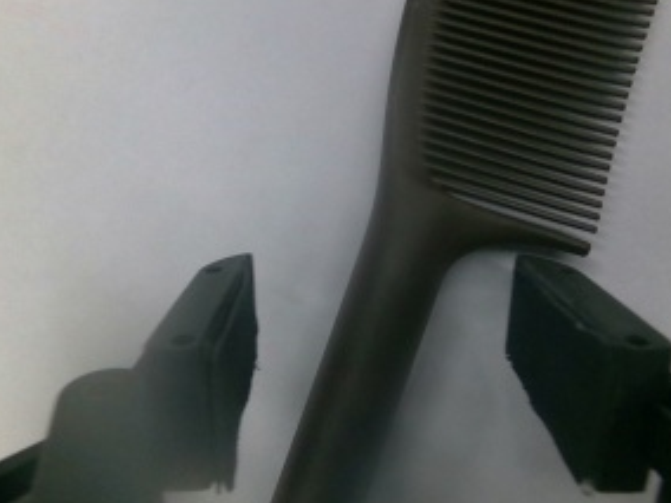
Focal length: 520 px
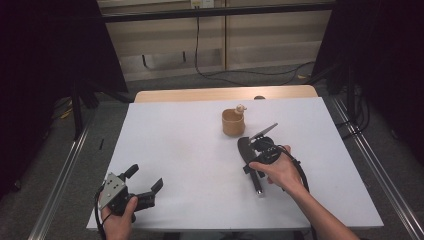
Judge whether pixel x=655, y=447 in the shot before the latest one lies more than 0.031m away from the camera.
Yep.
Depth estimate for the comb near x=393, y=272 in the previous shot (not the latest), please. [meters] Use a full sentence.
The scene depth at the comb near x=393, y=272 in the previous shot (not the latest) is 0.112m.
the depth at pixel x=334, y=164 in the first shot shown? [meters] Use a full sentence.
The estimated depth of pixel x=334, y=164 in the first shot shown from the camera is 0.123m.
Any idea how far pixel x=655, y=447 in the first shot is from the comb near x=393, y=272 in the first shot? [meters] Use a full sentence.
Between pixel x=655, y=447 in the first shot and the comb near x=393, y=272 in the first shot, the distance is 0.058m.
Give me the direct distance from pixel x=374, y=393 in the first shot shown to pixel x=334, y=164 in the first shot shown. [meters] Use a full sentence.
The direct distance between pixel x=374, y=393 in the first shot shown and pixel x=334, y=164 in the first shot shown works out to 0.054m.
